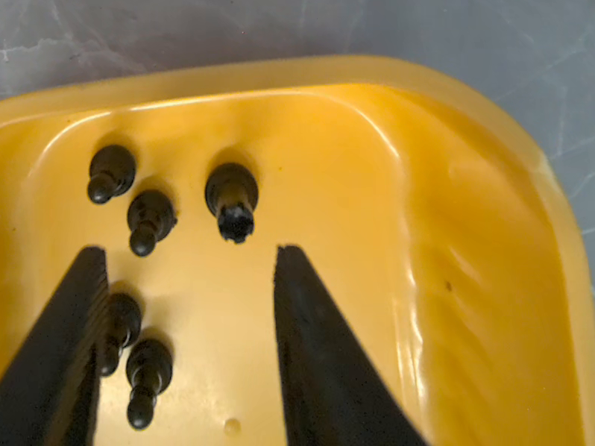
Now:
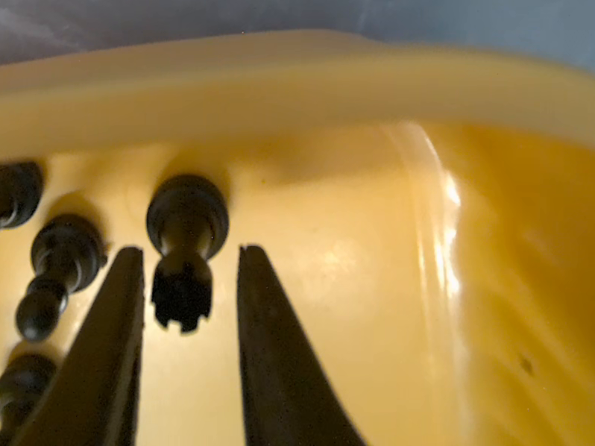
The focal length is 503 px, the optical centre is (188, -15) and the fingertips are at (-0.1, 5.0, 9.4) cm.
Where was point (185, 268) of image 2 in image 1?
[237, 204]
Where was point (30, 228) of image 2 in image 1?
[125, 199]
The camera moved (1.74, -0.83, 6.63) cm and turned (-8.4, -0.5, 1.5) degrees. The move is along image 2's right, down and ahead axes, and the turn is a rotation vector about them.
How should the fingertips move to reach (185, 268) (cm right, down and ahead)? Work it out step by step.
Match in image 1: (237, 204)
Lens distortion: small
Corrected for the turn = (237, 204) rotated by (8.4, 0.5, -1.5) degrees = (243, 120)
Disparity in y = 120 − 268 = -148 px
Pixels from centre = 120 − (-15) = 135 px
Depth = (focal length × move down − pixels from centre × move ahead) / disparity = (503 × (-0.83) − 135 × 6.63) / (-148) = (-417.49 − 895.05) / (-148) = -1312.54 / (-148) = 8.9 cm
Right of the camera ≈ -0.1 cm
Down from the camera ≈ 4.7 cm
From the fingertips = (right, down, depth) − fingertips = (-0.1, 4.7, 8.9) − (-0.1, 5.0, 9.4) = (0.0, -0.3, -0.5) cm
Would the fingertips close on that exact spot? yes
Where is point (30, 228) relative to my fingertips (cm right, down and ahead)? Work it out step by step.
Match in image 1: (125, 199)
Lens distortion: small
Corrected for the turn = (125, 199) rotated by (8.4, 0.5, -1.5) degrees = (137, 118)
Disparity in y = 118 − 228 = -110 px
Pixels from centre = 118 − (-15) = 133 px
Depth = (focal length × move down − pixels from centre × move ahead) / disparity = (503 × (-0.83) − 133 × 6.63) / (-110) = (-417.49 − 881.79) / (-110) = -1299.28 / (-110) = 11.8 cm
Right of the camera ≈ -3.7 cm
Down from the camera ≈ 5.3 cm
From the fingertips = (right, down, depth) − fingertips = (-3.7, 5.3, 11.8) − (-0.1, 5.0, 9.4) = (-3.6, 0.3, 2.4) cm
Would the fingertips close on that exact spot? no
